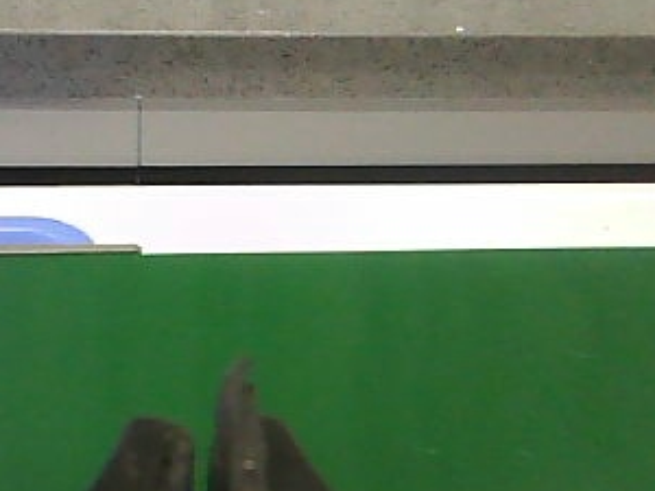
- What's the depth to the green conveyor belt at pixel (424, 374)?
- 382 mm
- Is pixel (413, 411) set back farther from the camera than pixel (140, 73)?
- Nope
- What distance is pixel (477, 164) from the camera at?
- 649 mm
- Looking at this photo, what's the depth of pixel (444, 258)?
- 448 mm
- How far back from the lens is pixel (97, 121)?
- 599 mm
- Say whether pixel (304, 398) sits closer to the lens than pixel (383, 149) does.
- Yep
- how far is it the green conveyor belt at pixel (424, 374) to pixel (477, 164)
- 288 mm
